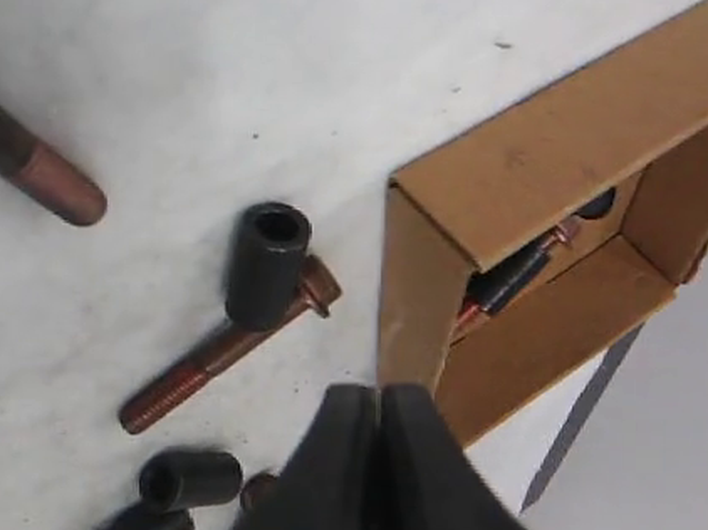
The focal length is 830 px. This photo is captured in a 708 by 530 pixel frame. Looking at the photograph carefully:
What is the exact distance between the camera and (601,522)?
0.890m

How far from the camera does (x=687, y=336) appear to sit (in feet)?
3.367

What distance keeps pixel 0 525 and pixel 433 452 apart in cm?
20.0

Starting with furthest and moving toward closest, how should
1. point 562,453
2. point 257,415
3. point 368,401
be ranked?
point 562,453 > point 257,415 > point 368,401

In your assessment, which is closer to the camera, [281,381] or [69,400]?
[69,400]

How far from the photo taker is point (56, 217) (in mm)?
176

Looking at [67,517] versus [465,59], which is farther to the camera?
[67,517]

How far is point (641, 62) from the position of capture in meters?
0.271

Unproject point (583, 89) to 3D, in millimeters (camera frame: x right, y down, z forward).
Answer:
(74, -56, 263)

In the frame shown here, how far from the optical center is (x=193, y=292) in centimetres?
22.6

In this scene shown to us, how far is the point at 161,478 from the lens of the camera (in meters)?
0.281

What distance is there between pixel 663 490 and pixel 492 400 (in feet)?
2.080

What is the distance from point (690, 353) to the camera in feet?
3.317

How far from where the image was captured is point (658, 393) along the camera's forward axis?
0.979 m

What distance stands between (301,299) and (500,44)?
0.093 metres

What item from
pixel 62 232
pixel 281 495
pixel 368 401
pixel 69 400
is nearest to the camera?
pixel 281 495

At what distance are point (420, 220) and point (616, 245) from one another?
0.203 m

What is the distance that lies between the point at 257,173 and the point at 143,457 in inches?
4.63

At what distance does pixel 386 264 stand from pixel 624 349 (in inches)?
16.28

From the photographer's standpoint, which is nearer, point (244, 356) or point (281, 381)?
point (244, 356)

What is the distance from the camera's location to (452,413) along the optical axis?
36.1 centimetres

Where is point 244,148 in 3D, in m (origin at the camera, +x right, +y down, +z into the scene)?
(-0.026, -0.028, 0.196)

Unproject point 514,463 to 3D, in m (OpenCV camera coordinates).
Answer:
(0.126, 0.156, 0.662)
